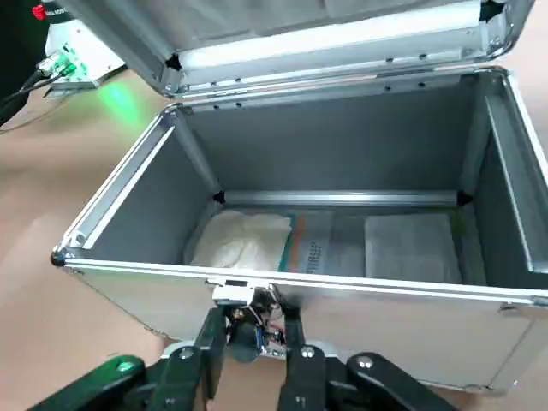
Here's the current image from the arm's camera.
In the comparison between pixel (x=466, y=53) and pixel (x=284, y=175), the closer to the camera is pixel (x=466, y=53).
The distance separating pixel (x=262, y=93) and pixel (x=312, y=135) is roughly 2.0 in.
In this image, the depth of pixel (x=467, y=116) is roughly 8.8 in.
From where the picture was taken, pixel (x=270, y=119) is about 10.3 in away.
In this image, the depth of pixel (x=312, y=135) is roughly 10.4 in.
Comparing pixel (x=262, y=93) with pixel (x=193, y=138), the object at greater depth is pixel (x=193, y=138).
